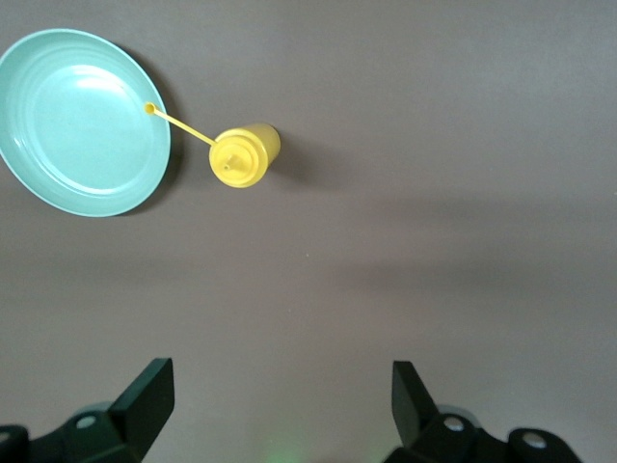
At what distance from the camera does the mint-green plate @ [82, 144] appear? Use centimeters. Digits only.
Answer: 43.2
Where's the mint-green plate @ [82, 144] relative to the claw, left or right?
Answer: left
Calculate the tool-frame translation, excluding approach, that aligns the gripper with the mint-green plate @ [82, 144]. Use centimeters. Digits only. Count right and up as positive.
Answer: -25.4, 13.2
